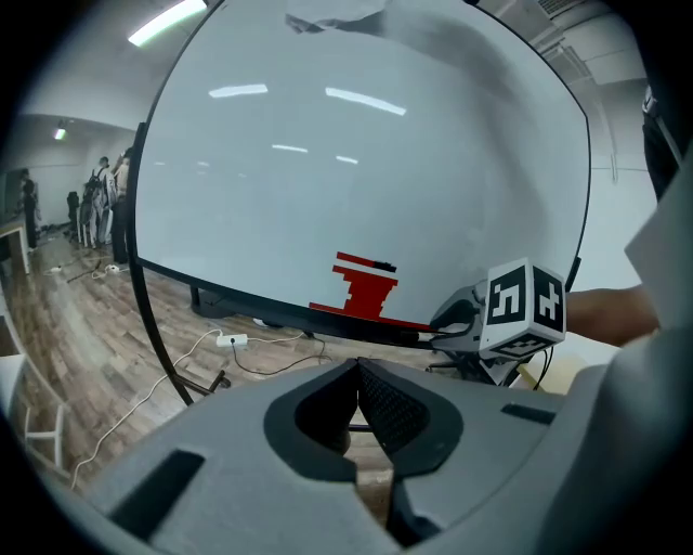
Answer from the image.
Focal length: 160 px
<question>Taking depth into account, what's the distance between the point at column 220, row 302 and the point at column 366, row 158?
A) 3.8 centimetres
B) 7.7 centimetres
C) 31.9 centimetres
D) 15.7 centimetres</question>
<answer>C</answer>
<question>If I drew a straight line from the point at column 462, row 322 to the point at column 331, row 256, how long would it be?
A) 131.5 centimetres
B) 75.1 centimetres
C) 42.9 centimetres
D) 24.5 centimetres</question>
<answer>D</answer>
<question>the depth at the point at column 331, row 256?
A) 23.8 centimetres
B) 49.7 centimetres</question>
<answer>A</answer>
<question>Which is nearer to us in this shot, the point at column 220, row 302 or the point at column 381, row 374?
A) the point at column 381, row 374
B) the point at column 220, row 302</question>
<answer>A</answer>
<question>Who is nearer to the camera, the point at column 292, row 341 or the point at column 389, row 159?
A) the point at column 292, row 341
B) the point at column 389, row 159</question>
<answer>B</answer>
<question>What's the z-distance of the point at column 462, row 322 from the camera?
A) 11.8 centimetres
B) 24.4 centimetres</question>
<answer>B</answer>
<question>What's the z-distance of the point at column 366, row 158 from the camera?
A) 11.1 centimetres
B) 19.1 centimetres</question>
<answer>B</answer>
